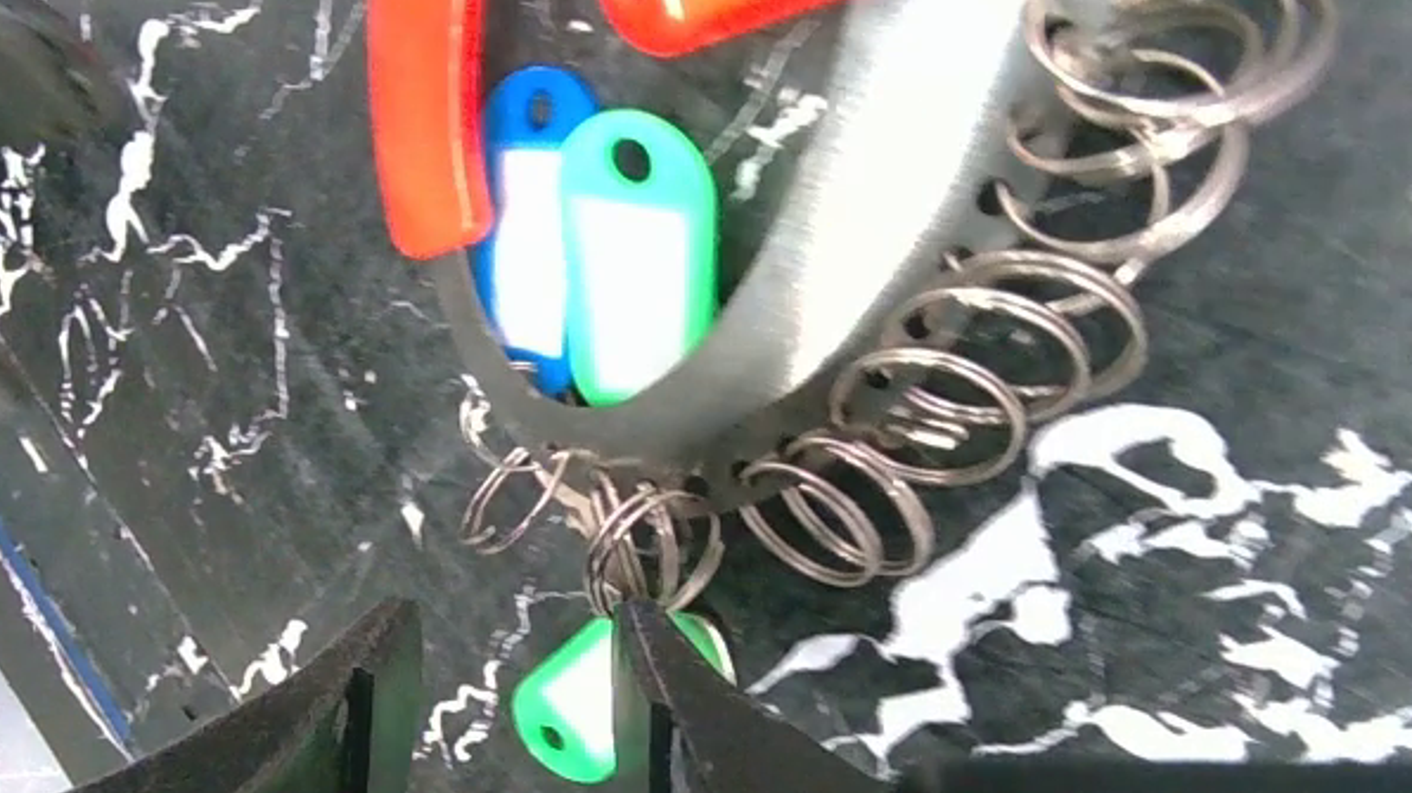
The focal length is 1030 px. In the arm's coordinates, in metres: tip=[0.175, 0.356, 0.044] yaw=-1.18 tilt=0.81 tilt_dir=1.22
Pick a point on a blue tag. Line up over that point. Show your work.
Blue tag: pixel (543, 102)
Where the gripper would land: (612, 560)
Gap right in the image ≈ -0.010 m
Gap up in the image ≈ 0.070 m
Image right, in the arm's axes = (cos(yaw), sin(yaw)) = (cos(-1.18), sin(-1.18)) = (0.381, -0.925)
Image up, in the arm's axes = (-sin(yaw), cos(yaw)) = (0.925, 0.381)
Move = gap right × image right + gap up × image up = -0.010 × (0.381, -0.925) + 0.070 × (0.925, 0.381) = (0.061, 0.036) m
New position = tip + move = (0.175, 0.356) + (0.061, 0.036) = (0.236, 0.392) m
Distance to move = √(0.061² + 0.036²) = 0.071 m
Lined up already (within 0.02 m)? 0.071 ≥ 0.02, so no
